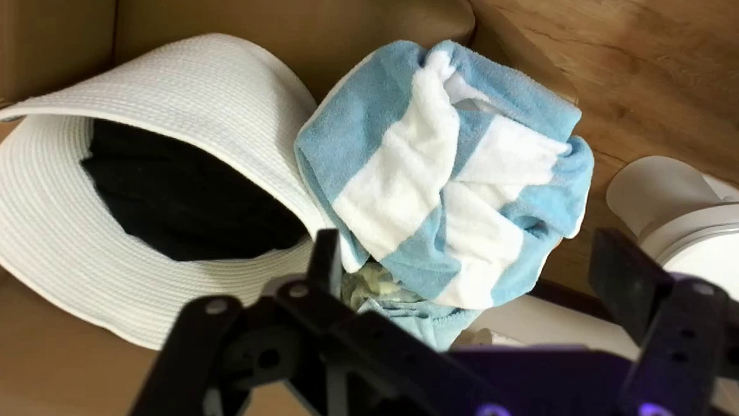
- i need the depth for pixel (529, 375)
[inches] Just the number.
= 3.5
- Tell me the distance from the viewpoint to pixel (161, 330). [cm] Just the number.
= 69.7
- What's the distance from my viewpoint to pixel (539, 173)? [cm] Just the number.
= 55.5
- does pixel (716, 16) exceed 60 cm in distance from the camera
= yes
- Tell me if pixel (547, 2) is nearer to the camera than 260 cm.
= yes
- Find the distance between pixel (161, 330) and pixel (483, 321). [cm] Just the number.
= 93.1
